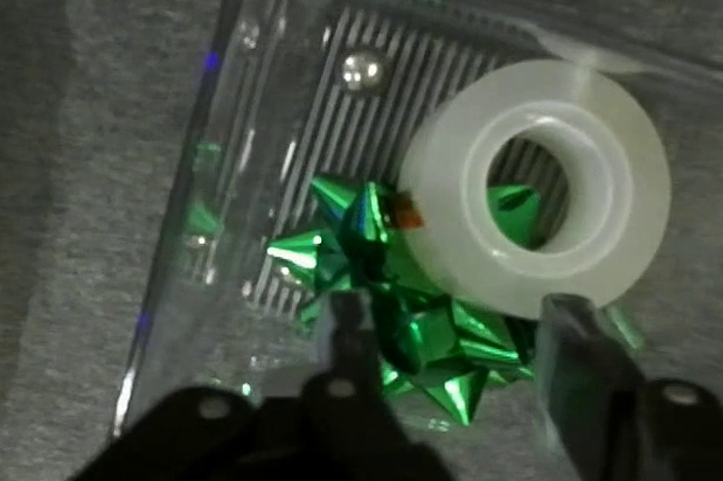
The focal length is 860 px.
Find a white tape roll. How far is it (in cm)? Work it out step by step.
Location: (619, 209)
Edge pixels: (495, 310), (584, 43)
Size in pixels = sqrt((584 - 495)^2 + (310 - 43)^2) = 281 px
Real size ≈ 6.4 cm
Distance = focal length * real size / size in pixels = 860 * 6.4 / 281 = 19.6 cm
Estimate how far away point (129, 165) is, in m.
0.21
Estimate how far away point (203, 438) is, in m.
0.11
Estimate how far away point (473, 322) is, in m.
0.19
